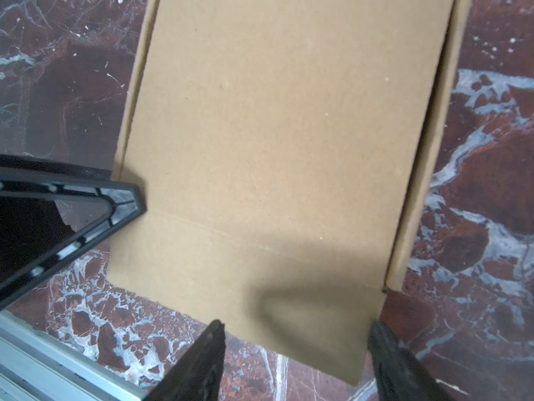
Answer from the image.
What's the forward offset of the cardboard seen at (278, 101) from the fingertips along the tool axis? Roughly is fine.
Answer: 5 centimeters.
